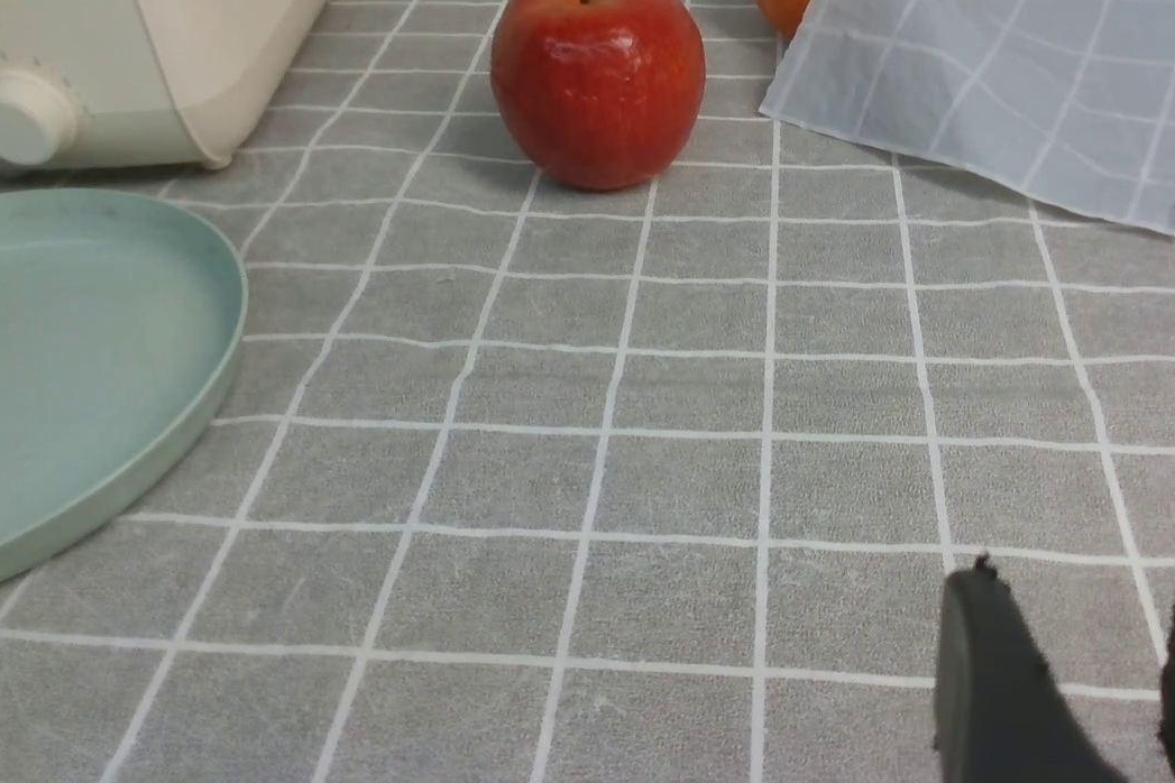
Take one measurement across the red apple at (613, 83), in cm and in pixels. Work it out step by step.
Actual size ≈ 7.9 cm
Edges: (490, 83), (704, 83)
Size in pixels = 704 - 490 = 214 px
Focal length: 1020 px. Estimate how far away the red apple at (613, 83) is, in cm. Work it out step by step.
Depth = focal length * actual size / size in pixels = 1020 * 7.9 / 214 = 37.7 cm
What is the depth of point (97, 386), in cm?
32.3
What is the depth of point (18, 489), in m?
0.291
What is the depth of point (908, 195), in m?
0.397
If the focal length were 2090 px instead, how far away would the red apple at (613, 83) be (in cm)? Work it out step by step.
Depth = focal length * actual size / size in pixels = 2090 * 7.9 / 214 = 77.2 cm
